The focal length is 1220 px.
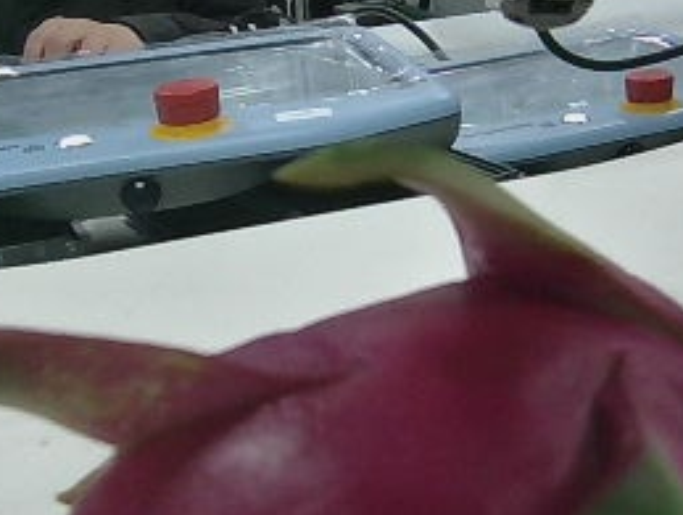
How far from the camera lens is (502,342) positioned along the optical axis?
0.14 metres

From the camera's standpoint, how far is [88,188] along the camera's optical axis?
514 millimetres

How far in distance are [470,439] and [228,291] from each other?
0.947 ft

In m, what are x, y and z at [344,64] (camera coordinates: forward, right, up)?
(0.635, 0.001, 0.101)

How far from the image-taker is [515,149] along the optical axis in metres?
0.62

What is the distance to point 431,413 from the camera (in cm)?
13.2

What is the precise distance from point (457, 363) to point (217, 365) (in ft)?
0.09

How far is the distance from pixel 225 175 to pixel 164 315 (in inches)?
5.06

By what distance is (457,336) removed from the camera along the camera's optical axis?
0.473ft

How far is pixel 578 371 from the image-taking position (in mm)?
140

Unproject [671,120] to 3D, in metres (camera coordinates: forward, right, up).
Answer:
(0.626, 0.168, 0.070)

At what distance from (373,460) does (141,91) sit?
52.3cm

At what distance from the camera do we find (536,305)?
0.503 ft

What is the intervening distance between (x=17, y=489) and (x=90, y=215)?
229 millimetres

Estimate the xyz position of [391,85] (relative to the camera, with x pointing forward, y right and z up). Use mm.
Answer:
(577, 24, 82)

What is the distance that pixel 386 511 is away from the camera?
125 millimetres

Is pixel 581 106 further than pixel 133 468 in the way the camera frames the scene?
Yes

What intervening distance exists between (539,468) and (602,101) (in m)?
0.57

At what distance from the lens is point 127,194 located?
1.693 ft
